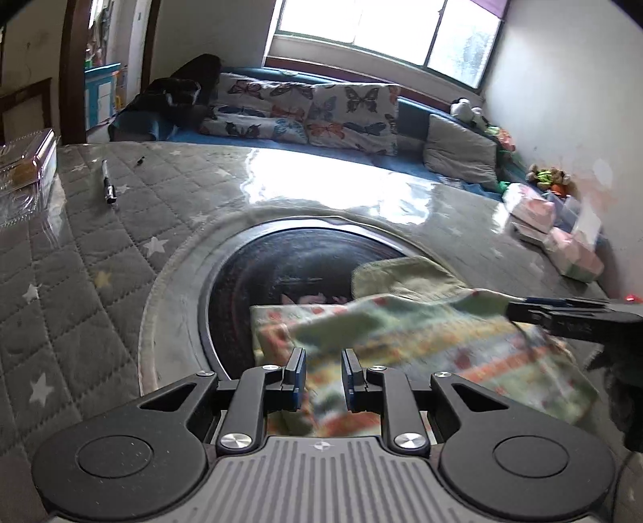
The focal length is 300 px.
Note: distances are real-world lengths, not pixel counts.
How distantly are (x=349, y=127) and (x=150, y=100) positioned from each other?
45.60 inches

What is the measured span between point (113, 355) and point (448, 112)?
2.665 metres

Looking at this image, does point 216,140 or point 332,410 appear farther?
point 216,140

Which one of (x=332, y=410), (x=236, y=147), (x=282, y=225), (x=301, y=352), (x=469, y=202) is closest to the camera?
(x=301, y=352)

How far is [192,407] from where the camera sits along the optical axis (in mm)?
69

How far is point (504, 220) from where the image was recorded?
1.703 feet

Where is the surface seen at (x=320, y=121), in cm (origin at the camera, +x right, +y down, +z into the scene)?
(-1.8, -96.6, 160.1)

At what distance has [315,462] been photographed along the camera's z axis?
5.3 cm

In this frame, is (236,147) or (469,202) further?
(469,202)

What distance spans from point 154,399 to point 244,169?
37.5 cm

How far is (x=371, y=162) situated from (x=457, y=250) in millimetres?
1369

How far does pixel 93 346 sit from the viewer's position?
153 millimetres

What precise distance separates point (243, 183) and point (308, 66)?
2006 millimetres

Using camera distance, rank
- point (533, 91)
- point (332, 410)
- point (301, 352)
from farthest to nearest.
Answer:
1. point (533, 91)
2. point (332, 410)
3. point (301, 352)

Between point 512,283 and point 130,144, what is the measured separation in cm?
63.6

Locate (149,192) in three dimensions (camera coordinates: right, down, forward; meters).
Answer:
(-0.207, -0.107, 0.297)

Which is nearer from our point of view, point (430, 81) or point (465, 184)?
point (465, 184)

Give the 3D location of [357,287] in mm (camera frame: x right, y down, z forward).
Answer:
(29, 5, 255)

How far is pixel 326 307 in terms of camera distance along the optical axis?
227 millimetres

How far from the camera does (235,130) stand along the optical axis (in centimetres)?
139.5

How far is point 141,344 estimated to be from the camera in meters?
0.168

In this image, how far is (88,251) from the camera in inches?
8.23

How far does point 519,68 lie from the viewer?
5.563ft
